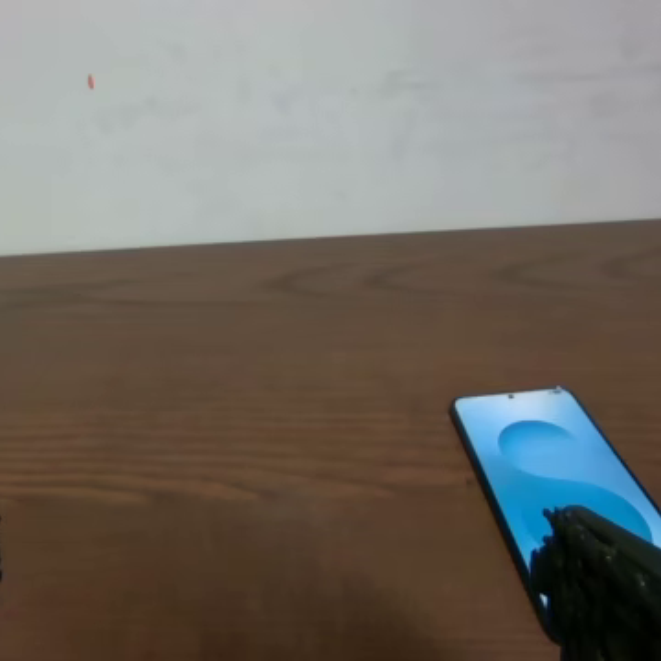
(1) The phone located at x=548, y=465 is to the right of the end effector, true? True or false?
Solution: True
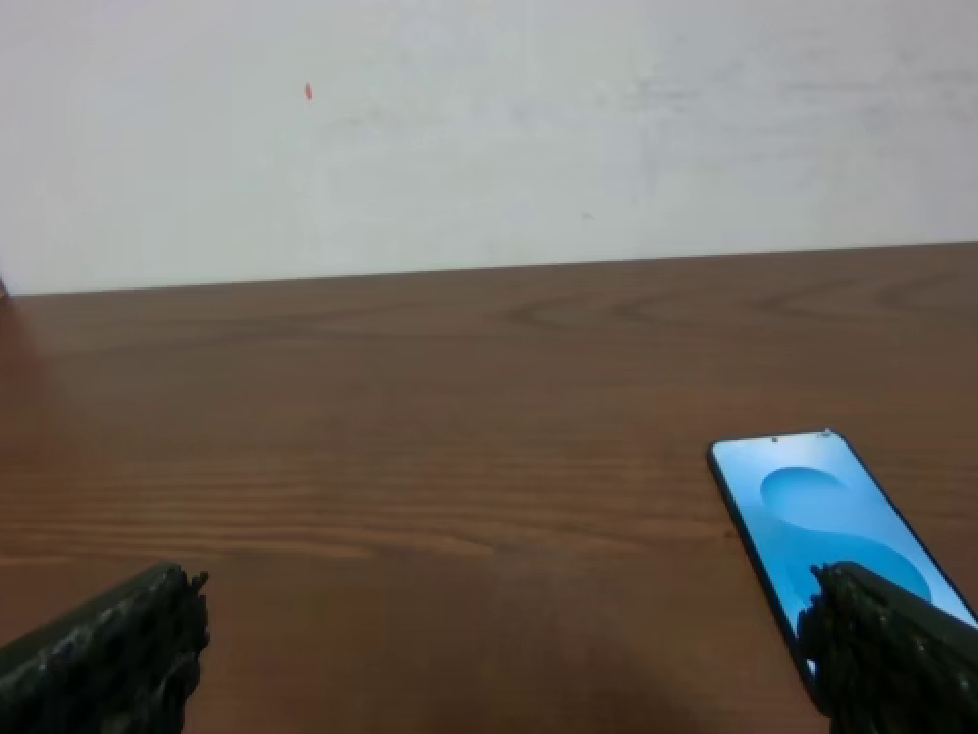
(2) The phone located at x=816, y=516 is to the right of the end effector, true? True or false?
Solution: True
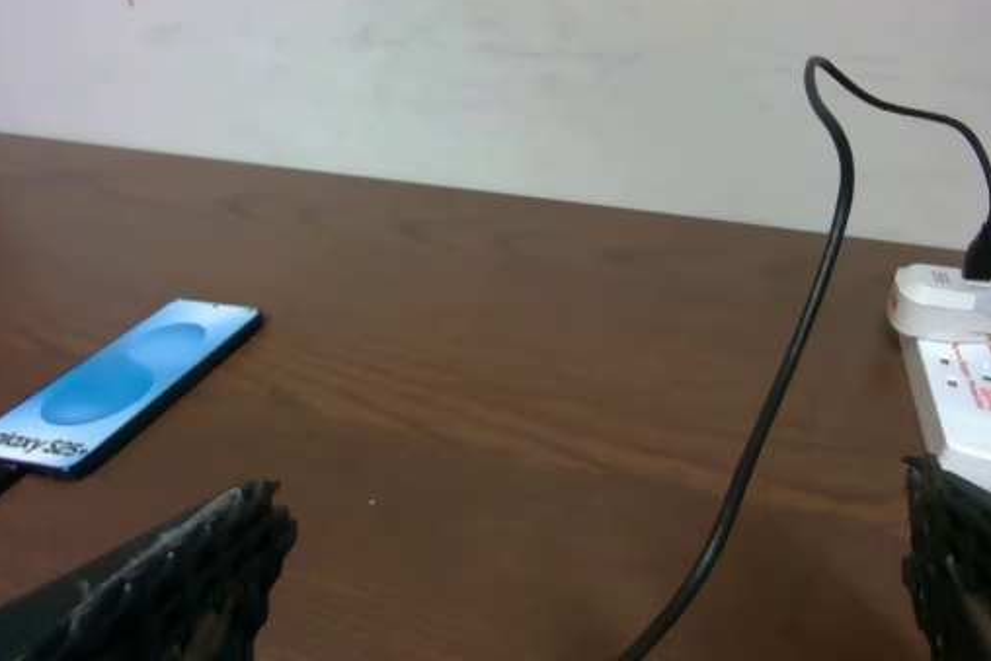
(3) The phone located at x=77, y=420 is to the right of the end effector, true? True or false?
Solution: False
